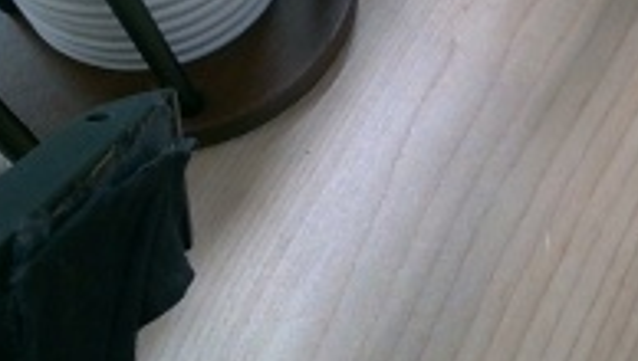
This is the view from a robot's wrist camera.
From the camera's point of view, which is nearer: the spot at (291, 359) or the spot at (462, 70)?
spot at (291, 359)
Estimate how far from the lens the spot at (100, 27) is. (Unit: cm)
18.6
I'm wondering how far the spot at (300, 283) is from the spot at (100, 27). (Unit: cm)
8.1
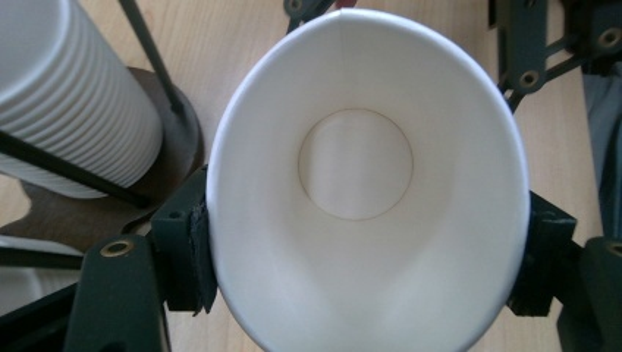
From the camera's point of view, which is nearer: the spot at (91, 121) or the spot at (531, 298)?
spot at (531, 298)
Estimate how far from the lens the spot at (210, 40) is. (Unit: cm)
23.8
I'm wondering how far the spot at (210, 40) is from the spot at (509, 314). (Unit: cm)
28.0
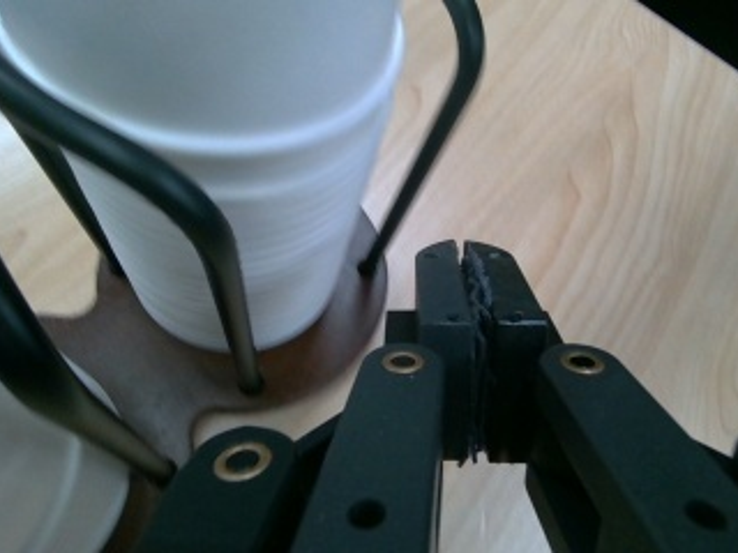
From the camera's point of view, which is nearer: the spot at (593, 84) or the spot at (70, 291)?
spot at (70, 291)
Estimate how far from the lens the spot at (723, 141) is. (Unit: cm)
31.3
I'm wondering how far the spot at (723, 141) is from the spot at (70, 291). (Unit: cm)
37.8
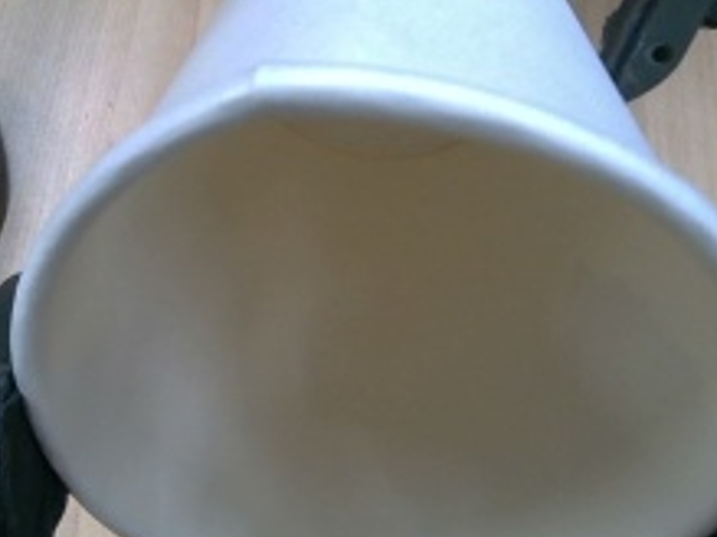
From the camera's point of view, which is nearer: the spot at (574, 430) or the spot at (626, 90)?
spot at (574, 430)
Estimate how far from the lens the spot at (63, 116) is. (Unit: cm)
20.4
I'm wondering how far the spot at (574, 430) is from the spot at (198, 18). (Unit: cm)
19.0
